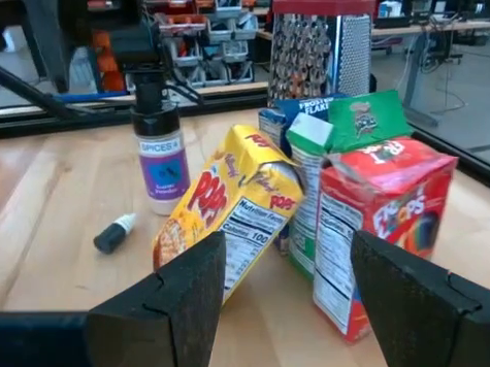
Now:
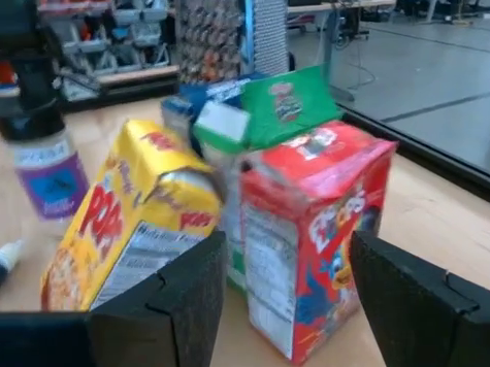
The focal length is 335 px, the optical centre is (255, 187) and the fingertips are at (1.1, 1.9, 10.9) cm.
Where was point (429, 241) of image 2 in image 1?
out of view
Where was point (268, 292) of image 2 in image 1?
[332, 271]
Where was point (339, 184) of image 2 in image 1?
[402, 184]
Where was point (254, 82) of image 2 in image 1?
[337, 100]
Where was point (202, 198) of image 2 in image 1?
[290, 186]
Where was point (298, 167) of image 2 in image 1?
[368, 168]
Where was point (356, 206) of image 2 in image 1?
[416, 208]
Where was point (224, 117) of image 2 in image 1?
[312, 125]
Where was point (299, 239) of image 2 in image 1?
[363, 225]
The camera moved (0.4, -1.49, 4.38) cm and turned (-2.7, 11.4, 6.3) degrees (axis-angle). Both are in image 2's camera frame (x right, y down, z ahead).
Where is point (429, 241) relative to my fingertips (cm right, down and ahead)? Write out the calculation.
Match in image 1: out of view, so can't triangulate
Estimated depth ~ 27.6 cm
Right of the camera ~ 14.5 cm
Down from the camera ~ 4.5 cm
From the fingertips = (right, down, depth) - fingertips = (14.5, 4.5, 27.6) - (1.1, 1.9, 10.9) = (13.4, 2.6, 16.7) cm
If I closed now, would that point be between the fingertips? no
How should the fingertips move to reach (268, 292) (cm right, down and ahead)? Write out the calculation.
Match in image 1: (332, 271)
Lens distortion: small
Without the rotation = (332, 271) rotated by (2.7, -11.4, -6.3) degrees = (271, 247)
Parallax in y = 247 - 292 = -45 px
Pixels from centre = 247 - 187 = 60 px
Depth = (focal length * move down - pixels from centre * move ahead) / parallax = (335 * (-1.49) - 60 * 4.38) / (-45) = (-499.15 - 262.8) / (-45) = -761.95 / (-45) = 16.9 cm
Right of the camera = (x - centre x) * depth / focal length = (268 - 255) * 16.9 / 335 = 0.7 cm
Down from the camera = (y - centre y) * depth / focal length = (292 - 187) * 16.9 / 335 = 5.3 cm
From the fingertips = (right, down, depth) - fingertips = (0.7, 5.3, 16.9) - (1.1, 1.9, 10.9) = (-0.4, 3.4, 6.0) cm
If I closed now, would that point be between the fingertips? no
